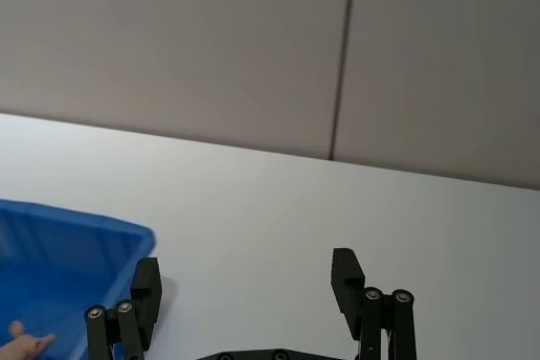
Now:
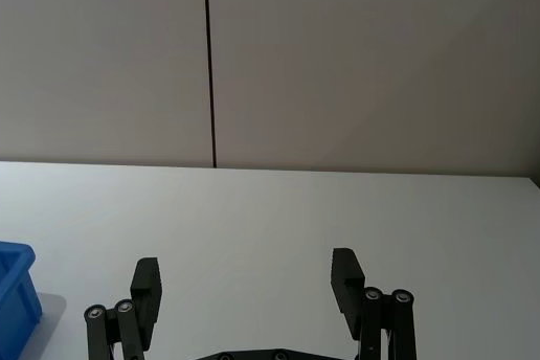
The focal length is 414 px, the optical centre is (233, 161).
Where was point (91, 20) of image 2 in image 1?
out of view
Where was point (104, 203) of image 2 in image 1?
[215, 186]
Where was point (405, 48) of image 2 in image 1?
out of view
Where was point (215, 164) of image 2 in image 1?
[331, 156]
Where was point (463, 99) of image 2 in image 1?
out of view
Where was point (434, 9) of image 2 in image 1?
out of view
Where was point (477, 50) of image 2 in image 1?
out of view
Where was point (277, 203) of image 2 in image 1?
[401, 209]
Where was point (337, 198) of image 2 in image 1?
[472, 212]
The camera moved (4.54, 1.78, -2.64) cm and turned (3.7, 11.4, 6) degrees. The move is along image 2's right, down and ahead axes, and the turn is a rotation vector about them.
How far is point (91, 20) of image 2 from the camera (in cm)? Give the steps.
Match in image 1: out of view, so can't triangulate
Estimated depth ≈ 49.3 cm
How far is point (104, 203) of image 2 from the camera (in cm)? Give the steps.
Match in image 1: (215, 186)
Lens distortion: small
Corrected for the turn = (215, 186) rotated by (-3.7, -11.4, -6) degrees = (135, 220)
Parallax in x = 135 − 104 = 31 px
Pixels from centre = 135 − 233 = -98 px
Depth = (focal length × move right − pixels from centre × move ahead) / parallax = (414 × 4.54 − (-98) × (-2.64)) / 31 = (1879.56 − 258.72) / 31 = 1620.84 / 31 = 52.3 cm
